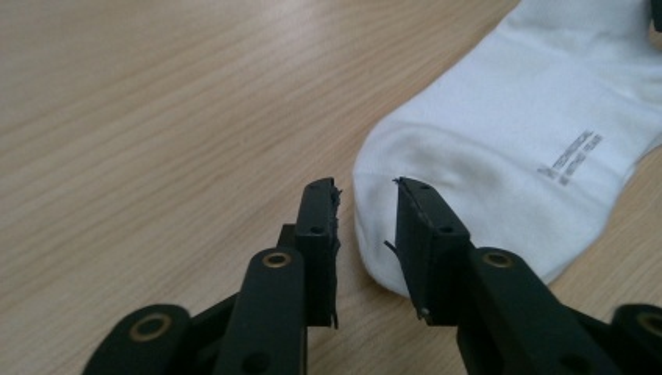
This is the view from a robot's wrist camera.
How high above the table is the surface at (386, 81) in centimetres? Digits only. 0.0
